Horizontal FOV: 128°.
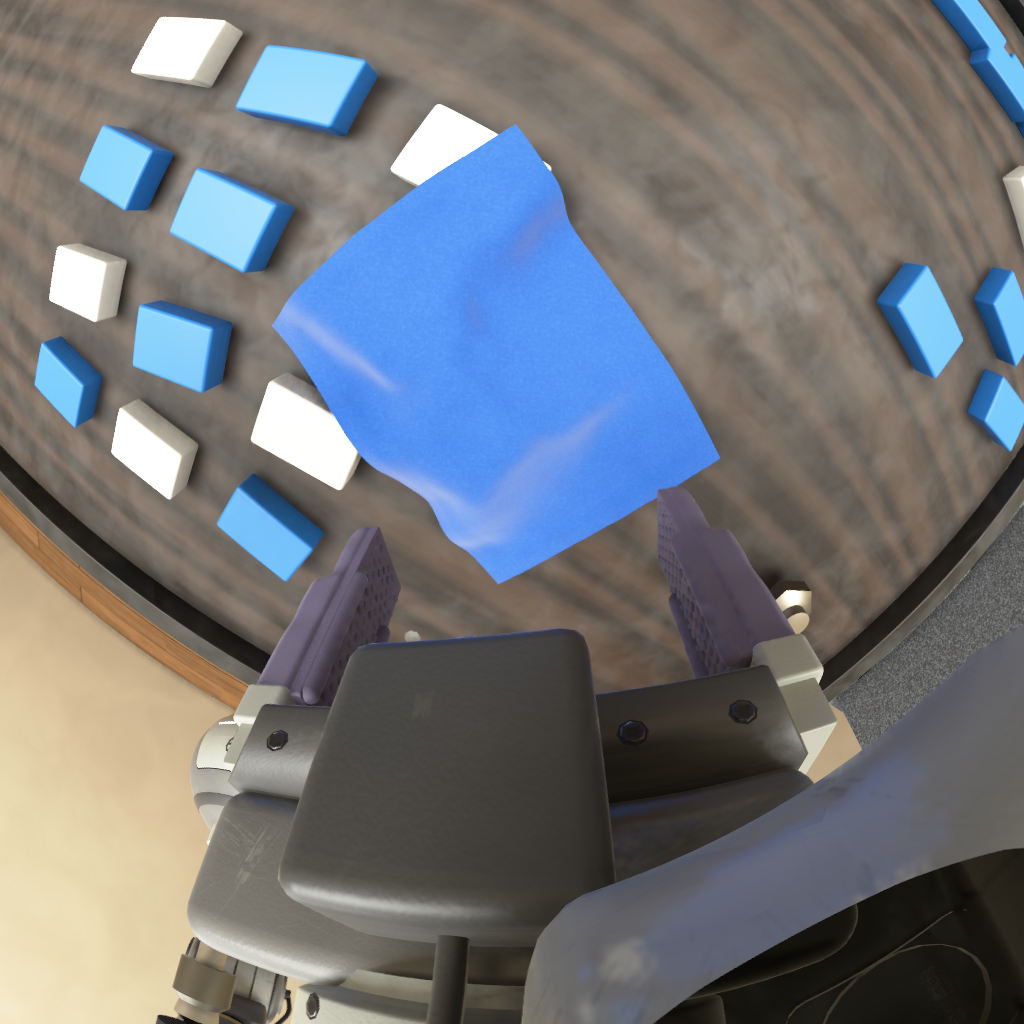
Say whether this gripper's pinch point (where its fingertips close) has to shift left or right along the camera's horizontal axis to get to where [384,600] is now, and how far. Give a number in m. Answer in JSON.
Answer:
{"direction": "left", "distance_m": 0.046}

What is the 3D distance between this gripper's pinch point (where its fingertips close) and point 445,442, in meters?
0.138

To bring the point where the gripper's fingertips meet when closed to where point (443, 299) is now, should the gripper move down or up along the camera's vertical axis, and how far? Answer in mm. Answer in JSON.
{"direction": "up", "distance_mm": 130}

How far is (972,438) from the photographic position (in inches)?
11.26

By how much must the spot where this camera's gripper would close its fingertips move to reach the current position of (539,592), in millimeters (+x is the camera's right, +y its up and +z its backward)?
(20, -57, -220)

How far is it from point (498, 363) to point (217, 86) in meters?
0.306

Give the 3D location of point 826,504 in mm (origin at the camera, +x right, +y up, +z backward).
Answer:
(269, 6, -329)

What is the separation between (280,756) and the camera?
0.065m

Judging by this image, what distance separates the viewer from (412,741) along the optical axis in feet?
0.140

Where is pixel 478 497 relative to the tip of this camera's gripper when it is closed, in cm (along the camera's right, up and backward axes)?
(-2.5, 2.0, -13.8)

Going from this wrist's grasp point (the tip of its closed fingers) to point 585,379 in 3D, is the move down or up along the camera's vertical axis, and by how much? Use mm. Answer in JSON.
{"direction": "up", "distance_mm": 94}

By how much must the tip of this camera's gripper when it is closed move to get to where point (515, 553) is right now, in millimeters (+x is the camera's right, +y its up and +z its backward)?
(0, -22, -196)

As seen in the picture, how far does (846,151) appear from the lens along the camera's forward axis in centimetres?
18.9

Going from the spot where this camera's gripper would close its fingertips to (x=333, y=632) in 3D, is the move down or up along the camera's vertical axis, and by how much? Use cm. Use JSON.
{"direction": "down", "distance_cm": 2.1}

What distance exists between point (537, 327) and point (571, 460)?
0.304 feet

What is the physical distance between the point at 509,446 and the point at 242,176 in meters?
0.270

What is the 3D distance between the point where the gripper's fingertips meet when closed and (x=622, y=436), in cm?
17.4

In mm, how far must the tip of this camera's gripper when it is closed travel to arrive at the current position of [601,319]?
177

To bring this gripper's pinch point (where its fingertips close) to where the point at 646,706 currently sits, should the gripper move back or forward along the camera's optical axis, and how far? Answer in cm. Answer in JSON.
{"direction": "back", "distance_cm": 9.2}

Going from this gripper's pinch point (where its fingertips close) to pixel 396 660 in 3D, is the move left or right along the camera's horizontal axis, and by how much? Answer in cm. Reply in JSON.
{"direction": "left", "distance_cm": 1.7}
